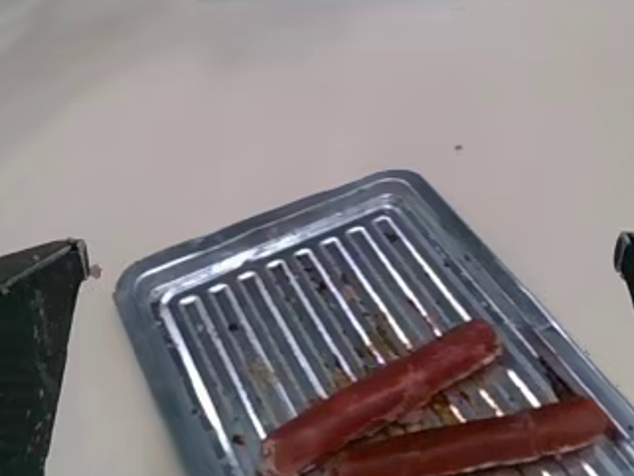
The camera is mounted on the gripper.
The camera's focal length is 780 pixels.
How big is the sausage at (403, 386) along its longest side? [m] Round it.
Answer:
0.09 m.
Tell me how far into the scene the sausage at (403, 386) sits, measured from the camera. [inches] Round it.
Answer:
10 in.
